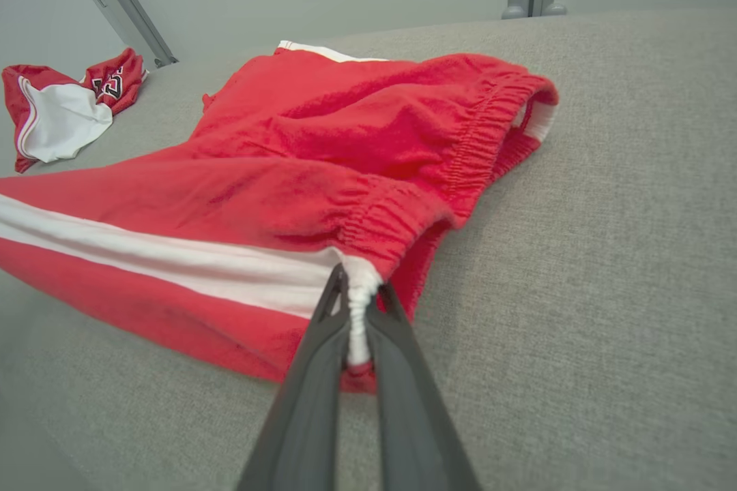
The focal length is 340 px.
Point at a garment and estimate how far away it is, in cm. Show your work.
Location: (62, 110)
Edge pixels: (12, 119), (134, 101)
Apparent size = sqrt((134 - 12)**2 + (119 - 101)**2) = 123 px
Real size ~ 15.6 cm
Depth = focal length * real size / apparent size = 340 * 15.6 / 123 = 43.1 cm
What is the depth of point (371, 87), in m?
0.23
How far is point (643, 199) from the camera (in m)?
0.16
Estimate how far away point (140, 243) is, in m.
0.15
